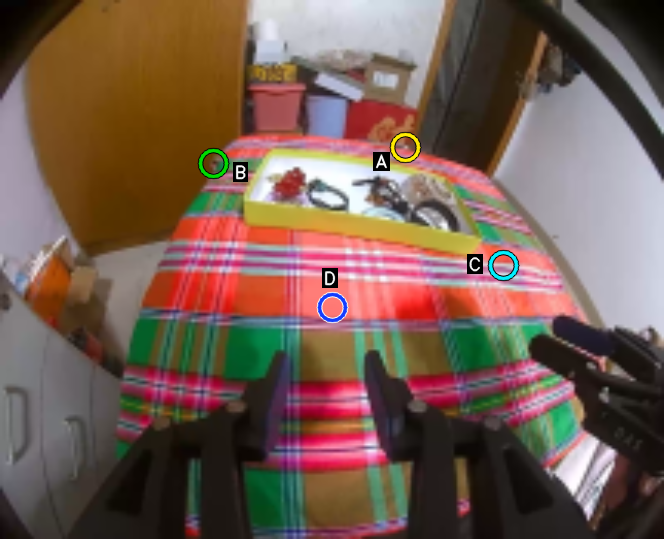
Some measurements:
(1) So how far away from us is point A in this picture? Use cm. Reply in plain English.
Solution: The camera depth at point A is 102.7 centimeters.
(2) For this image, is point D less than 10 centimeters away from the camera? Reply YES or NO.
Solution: NO
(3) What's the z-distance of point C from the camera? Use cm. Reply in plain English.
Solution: Point C is at a depth of 29.0 centimeters.
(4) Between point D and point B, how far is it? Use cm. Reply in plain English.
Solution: The segment joining point B and point D has a length of 48.4 centimeters.
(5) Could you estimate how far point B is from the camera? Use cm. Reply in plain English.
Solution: The distance from the camera to point B comes out to 48.6 centimeters.
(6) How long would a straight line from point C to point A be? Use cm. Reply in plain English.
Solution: Straight-line distance, point C to point A: 97.7 centimeters.
